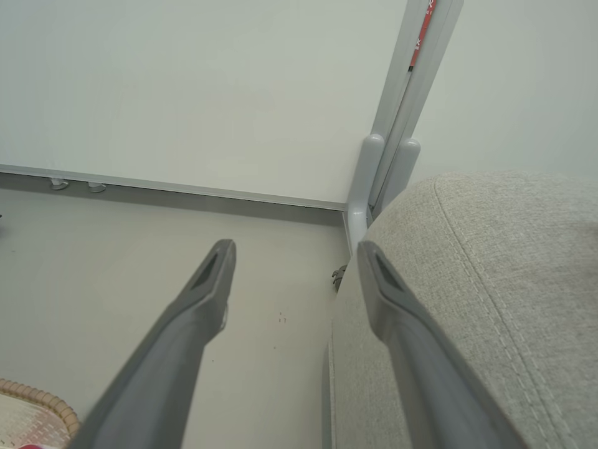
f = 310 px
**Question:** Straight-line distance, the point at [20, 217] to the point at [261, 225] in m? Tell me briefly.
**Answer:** Around 0.502 m.

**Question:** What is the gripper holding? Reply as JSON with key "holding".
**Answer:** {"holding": null}

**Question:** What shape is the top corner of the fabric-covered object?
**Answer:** Rounded

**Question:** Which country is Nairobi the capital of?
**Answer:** Kenya

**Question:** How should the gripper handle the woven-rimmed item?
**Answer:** Grip its rim gently so the woven edge isn't crushed or bent.

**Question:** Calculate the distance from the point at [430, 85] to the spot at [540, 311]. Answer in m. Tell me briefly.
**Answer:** Straight line: 0.457 m.

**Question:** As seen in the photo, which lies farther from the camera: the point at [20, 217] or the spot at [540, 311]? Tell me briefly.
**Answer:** The point at [20, 217] is the more distant one.

